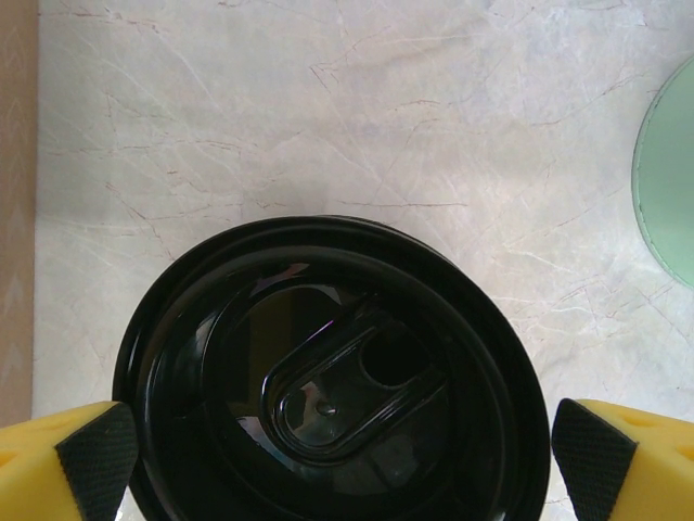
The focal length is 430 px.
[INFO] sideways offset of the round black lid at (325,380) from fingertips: Left by 0.4 cm
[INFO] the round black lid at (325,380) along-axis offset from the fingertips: 1.4 cm
